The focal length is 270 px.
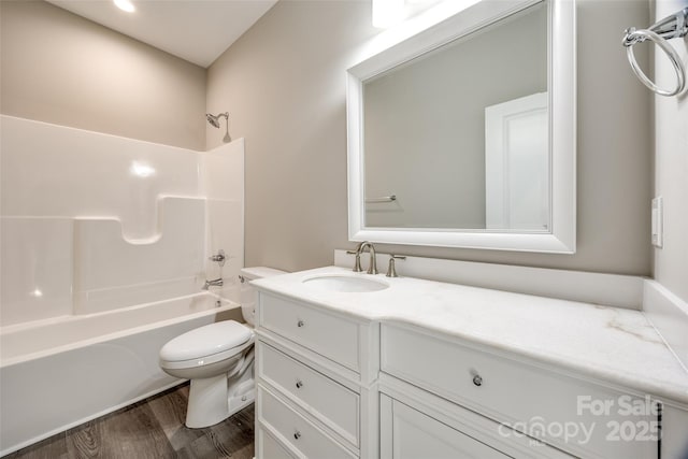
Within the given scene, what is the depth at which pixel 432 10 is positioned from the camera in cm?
111

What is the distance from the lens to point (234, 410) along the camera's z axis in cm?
164

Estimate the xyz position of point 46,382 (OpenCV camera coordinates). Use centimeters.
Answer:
(-159, 82, 143)

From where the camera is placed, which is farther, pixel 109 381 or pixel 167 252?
pixel 167 252

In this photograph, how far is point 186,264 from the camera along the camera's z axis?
2508 mm

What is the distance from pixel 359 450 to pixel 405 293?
1.57 feet

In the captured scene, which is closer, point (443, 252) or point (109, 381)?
point (443, 252)

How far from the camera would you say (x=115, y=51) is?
2.20 metres

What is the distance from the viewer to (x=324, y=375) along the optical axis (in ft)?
2.89

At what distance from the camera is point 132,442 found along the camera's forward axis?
1402 millimetres

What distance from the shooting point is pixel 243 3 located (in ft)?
6.24

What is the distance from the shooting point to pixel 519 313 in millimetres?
720

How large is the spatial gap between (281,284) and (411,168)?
780mm

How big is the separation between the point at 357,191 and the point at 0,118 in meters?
2.36

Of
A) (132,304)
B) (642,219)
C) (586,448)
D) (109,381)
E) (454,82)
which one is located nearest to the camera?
(586,448)

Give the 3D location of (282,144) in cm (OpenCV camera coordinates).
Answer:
(-43, -59, 188)

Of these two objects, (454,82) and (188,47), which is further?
(188,47)

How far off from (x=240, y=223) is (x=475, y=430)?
2.10m

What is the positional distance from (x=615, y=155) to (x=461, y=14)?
0.72 meters

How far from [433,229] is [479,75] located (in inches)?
24.5

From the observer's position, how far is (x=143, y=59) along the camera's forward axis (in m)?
2.34

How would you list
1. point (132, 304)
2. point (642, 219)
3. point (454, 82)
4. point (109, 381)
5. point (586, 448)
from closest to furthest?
point (586, 448) < point (642, 219) < point (454, 82) < point (109, 381) < point (132, 304)

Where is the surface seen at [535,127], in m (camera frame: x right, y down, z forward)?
(0.65, -0.34, 0.91)
